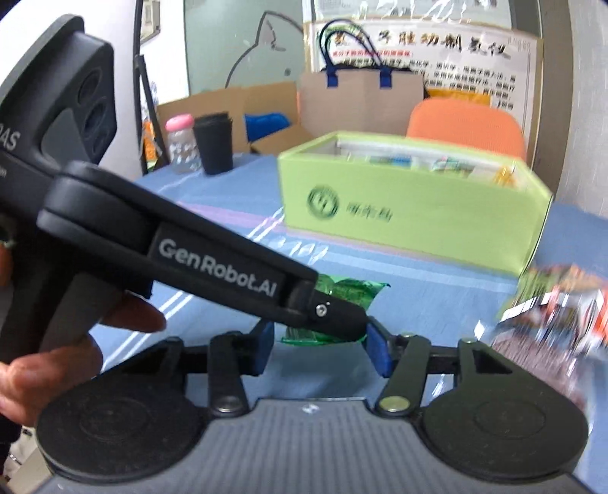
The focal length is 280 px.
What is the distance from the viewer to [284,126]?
0.92 metres

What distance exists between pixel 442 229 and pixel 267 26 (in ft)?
4.48

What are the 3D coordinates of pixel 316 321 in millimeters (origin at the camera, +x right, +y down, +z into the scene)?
(1, 26, 105)

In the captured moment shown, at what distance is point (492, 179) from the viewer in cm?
33.0

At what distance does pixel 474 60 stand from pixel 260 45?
985 millimetres

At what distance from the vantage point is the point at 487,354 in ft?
0.25

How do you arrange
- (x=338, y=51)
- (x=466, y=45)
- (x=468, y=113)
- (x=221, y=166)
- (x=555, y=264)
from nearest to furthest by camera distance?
1. (x=555, y=264)
2. (x=221, y=166)
3. (x=468, y=113)
4. (x=466, y=45)
5. (x=338, y=51)

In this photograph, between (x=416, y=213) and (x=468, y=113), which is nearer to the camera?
(x=416, y=213)

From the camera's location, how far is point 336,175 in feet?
0.91

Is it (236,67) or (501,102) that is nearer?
(501,102)

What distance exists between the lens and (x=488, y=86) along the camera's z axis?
770 millimetres

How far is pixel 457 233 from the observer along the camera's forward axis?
0.25 meters

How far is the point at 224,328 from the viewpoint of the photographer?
0.22 metres

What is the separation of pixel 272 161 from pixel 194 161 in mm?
187

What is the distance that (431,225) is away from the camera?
0.26 metres

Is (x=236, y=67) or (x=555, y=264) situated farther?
(x=236, y=67)

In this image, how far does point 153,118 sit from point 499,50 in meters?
1.22

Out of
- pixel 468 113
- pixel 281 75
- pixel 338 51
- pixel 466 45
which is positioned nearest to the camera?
pixel 468 113

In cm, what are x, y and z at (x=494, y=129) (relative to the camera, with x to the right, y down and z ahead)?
(49.5, -34.0, 60.9)

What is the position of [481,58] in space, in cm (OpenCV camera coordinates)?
(61.7, -71.7, 72.1)

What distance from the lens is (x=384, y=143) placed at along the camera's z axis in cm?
38.4

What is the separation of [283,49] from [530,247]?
1.33m

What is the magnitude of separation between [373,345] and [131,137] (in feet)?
3.21
